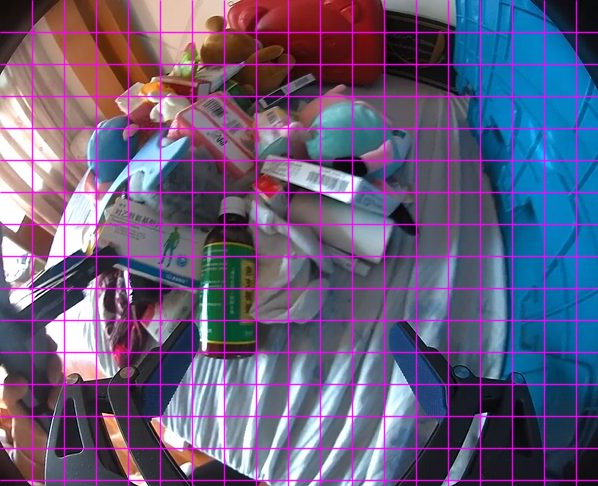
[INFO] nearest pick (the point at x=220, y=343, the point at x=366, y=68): the point at x=220, y=343
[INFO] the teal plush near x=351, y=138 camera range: 18.4 cm
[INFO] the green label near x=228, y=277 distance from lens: 18.3 cm
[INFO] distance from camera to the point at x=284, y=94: 31.0 cm
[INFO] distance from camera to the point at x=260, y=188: 19.7 cm
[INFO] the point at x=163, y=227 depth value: 19.3 cm
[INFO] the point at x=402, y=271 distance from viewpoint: 20.4 cm
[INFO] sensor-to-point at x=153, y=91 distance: 19.7 cm
